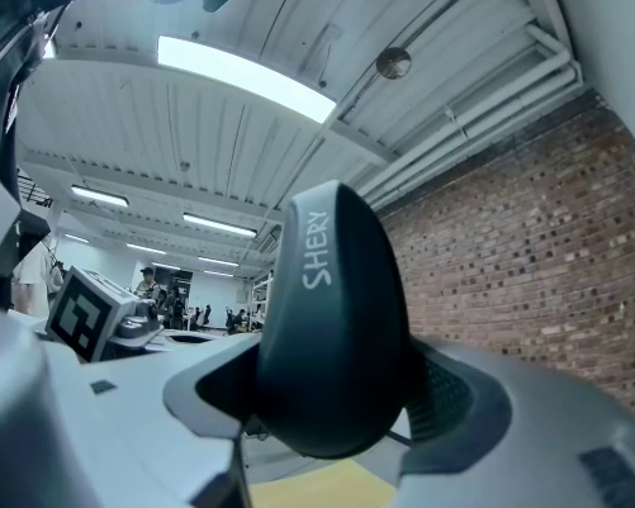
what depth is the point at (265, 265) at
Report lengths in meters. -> Somewhere near 4.759 meters.
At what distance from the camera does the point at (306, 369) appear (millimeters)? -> Approximately 94 millimeters.
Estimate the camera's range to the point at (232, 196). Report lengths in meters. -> That's 2.779 meters.
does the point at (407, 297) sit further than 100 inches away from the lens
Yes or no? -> no
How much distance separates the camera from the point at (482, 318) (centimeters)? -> It's 106.7 centimeters away.
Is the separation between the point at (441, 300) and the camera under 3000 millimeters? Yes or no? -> yes
